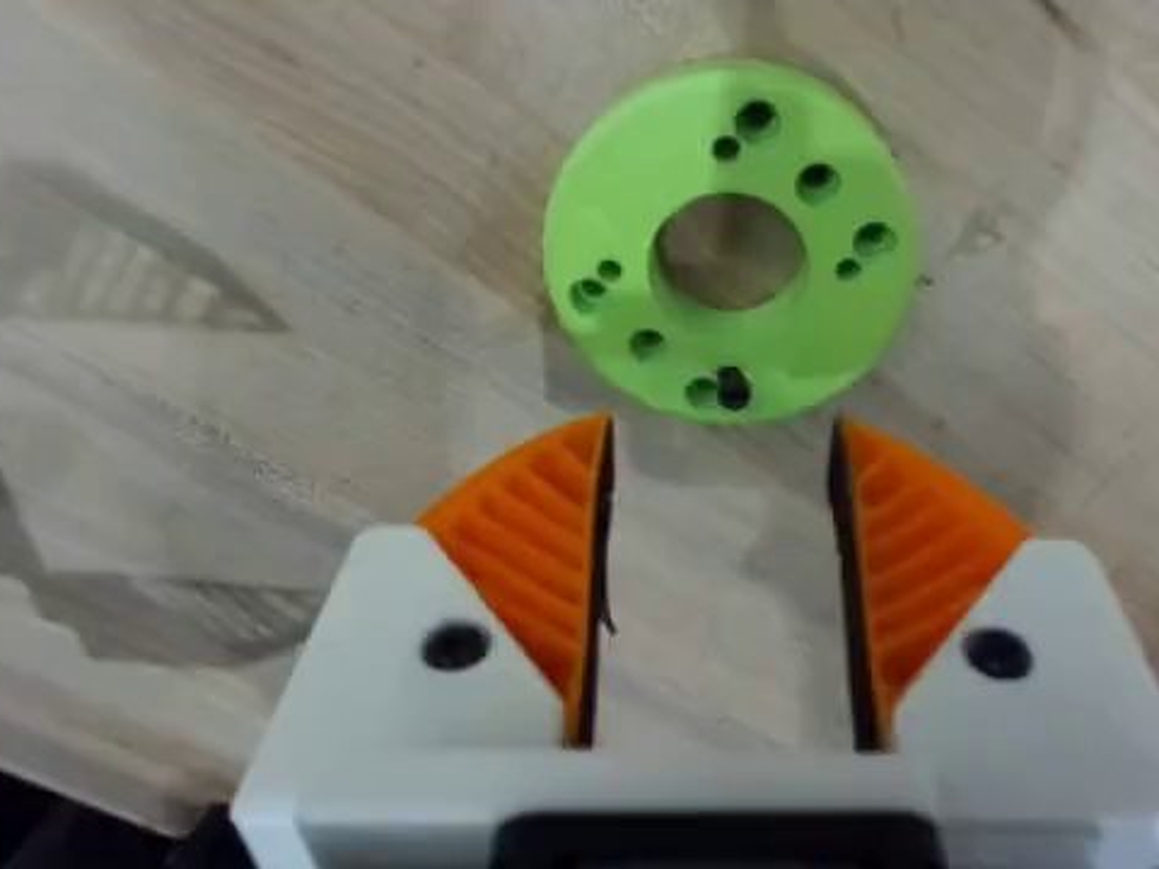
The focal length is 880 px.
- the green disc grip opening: 3.6 inches
